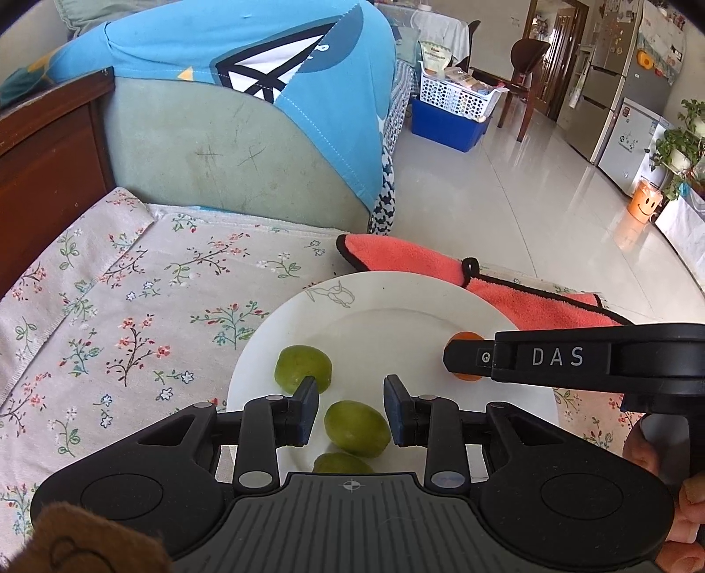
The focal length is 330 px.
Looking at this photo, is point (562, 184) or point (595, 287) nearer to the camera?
point (595, 287)

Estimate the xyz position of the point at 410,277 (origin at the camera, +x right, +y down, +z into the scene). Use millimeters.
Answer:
(43, -21, 248)

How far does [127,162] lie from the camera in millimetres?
291

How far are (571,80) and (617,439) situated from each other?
410.0 centimetres

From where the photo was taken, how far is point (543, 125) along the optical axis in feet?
8.97

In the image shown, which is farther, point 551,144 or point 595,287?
point 551,144

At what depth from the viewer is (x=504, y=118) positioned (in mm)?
2085

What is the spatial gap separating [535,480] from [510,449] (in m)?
0.01

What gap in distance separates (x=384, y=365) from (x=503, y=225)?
101.1 centimetres

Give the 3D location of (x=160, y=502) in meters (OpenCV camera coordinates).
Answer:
(-0.038, 0.038, 0.048)

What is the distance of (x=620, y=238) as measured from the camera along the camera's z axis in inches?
48.58

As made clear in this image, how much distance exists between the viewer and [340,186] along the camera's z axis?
297mm

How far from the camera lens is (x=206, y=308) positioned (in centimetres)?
23.6

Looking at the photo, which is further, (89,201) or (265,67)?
(89,201)

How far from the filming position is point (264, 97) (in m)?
0.23

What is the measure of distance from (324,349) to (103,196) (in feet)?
1.07

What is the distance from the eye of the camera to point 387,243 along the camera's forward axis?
27.1cm

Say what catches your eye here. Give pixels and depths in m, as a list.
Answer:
- green fruit (358, 429): 0.158 m
- white plate (375, 303): 0.236 m
